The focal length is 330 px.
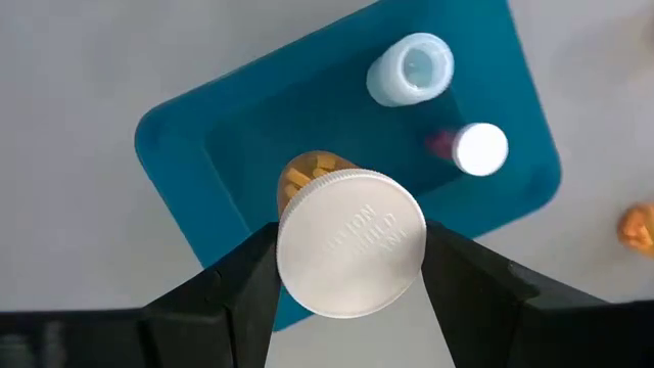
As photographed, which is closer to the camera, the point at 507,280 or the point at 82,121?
the point at 507,280

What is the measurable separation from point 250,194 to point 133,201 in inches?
3.11

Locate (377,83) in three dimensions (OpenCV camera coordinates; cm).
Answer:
(2.9, -5.5, 18.5)

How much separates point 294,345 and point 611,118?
0.279m

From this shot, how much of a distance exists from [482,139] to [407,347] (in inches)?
6.74

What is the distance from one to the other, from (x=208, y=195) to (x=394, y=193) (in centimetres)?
13.5

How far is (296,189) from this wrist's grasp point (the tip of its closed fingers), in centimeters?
4.9

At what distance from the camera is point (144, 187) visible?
0.727ft

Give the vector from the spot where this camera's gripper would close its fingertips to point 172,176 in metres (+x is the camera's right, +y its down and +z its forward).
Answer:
(-0.087, -0.021, 0.058)

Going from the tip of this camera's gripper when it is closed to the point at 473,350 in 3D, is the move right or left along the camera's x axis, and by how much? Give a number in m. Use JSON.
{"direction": "right", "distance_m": 0.023}

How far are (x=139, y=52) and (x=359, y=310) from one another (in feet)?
0.665

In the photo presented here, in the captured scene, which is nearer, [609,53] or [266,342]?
[266,342]

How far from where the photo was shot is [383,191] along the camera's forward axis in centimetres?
9.8

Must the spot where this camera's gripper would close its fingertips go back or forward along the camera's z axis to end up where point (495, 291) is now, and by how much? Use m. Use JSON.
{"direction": "back", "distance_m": 0.044}

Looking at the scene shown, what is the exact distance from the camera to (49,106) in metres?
0.209

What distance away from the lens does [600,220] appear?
243 millimetres

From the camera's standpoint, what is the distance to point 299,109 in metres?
0.218

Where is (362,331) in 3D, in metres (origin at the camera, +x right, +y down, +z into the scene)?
(0.028, 0.112, 0.248)

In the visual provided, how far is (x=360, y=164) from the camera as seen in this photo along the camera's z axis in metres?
0.226

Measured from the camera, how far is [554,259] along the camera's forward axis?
0.809 ft

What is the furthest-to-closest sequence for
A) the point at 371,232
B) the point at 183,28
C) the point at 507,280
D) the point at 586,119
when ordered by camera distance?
the point at 586,119
the point at 183,28
the point at 371,232
the point at 507,280

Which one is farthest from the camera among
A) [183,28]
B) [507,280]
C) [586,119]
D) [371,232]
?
[586,119]

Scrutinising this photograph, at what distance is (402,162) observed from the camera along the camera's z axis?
22.7cm

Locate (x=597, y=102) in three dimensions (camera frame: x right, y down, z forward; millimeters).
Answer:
(189, -55, 229)

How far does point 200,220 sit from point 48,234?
13.0cm

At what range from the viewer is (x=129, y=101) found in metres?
0.211
